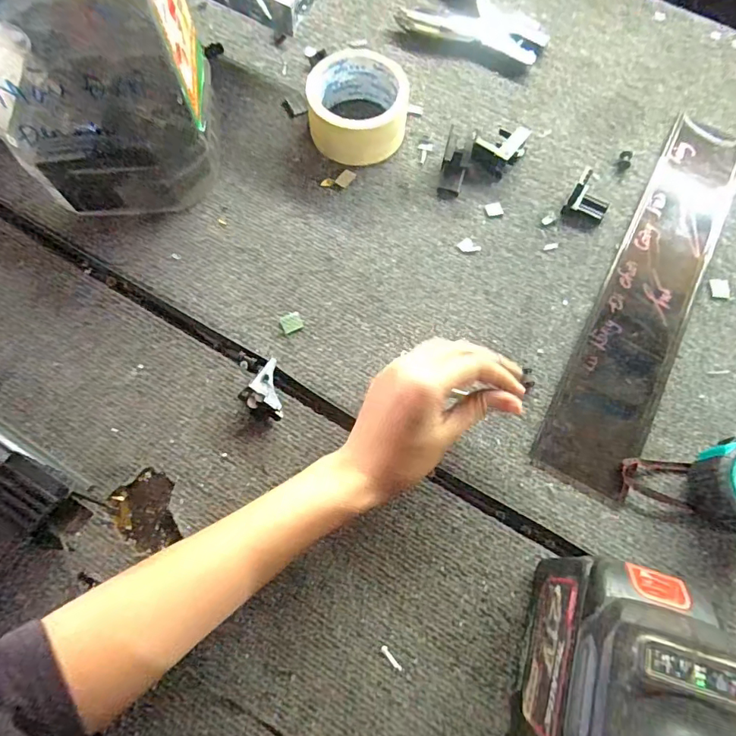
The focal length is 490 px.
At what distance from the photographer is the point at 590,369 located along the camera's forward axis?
0.40 metres

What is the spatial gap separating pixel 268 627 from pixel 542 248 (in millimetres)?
388

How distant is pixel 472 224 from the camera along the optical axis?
45.5cm

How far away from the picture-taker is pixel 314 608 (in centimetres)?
34.1

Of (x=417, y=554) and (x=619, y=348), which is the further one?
(x=619, y=348)

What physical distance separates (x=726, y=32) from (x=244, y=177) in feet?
1.96

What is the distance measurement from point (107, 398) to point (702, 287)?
20.55 inches

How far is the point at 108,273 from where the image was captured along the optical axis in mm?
434

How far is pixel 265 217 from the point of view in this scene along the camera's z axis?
1.478 ft

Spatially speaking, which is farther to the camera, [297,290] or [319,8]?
[319,8]

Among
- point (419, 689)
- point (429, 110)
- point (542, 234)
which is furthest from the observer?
point (429, 110)

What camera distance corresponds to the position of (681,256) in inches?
17.63

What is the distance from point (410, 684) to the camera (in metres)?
0.33

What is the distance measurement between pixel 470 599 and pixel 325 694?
0.12m

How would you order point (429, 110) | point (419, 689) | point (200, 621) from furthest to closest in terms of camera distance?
point (429, 110) > point (419, 689) > point (200, 621)

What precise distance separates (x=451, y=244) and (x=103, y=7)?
0.30 metres

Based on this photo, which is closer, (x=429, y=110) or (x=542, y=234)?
(x=542, y=234)

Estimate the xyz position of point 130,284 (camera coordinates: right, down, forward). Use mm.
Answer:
(-208, -73, 426)

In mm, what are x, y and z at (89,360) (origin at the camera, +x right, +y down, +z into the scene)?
(-231, -6, 402)

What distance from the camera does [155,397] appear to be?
39.2 centimetres

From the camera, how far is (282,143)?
48.1 centimetres

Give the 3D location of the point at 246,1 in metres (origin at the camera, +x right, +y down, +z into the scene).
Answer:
(-0.108, -0.328, 0.435)

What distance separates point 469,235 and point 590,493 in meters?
0.24
